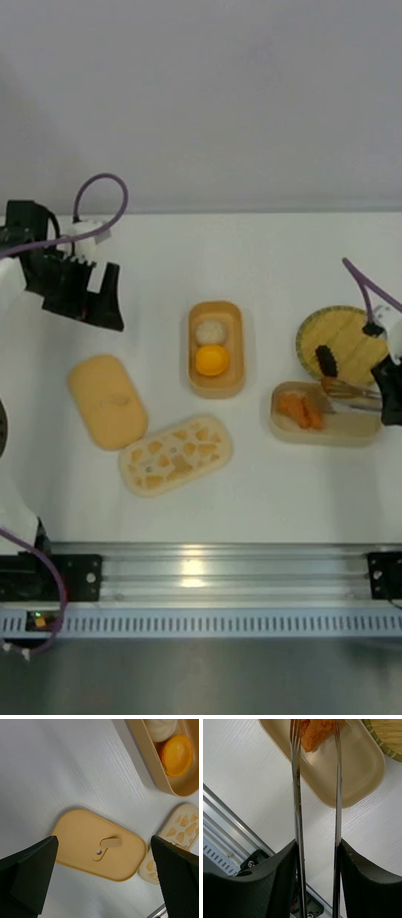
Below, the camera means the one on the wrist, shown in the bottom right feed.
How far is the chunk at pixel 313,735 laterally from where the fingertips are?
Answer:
0.7cm left.
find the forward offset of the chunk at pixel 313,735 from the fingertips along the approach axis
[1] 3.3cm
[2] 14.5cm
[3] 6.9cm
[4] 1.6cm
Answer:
[2] 14.5cm
